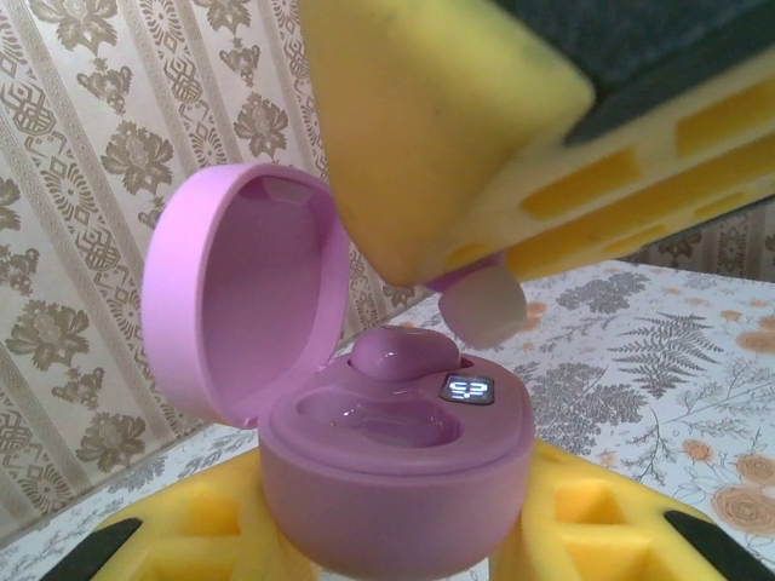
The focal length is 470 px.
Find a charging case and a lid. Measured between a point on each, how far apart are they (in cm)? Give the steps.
Charging case: pixel (400, 485), depth ≈ 5.2 cm
Lid: pixel (244, 304), depth ≈ 8.4 cm
Offset in the image plane ≈ 3.3 cm
Depth offset = 8.4 − 5.2 = 3.2 cm
Distance = √(offset in the image plane² + depth offset²) = √(3.3² + 3.2²) = 4.6 cm
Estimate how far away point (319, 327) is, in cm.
10.7
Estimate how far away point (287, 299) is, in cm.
9.7
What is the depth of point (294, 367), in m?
0.098
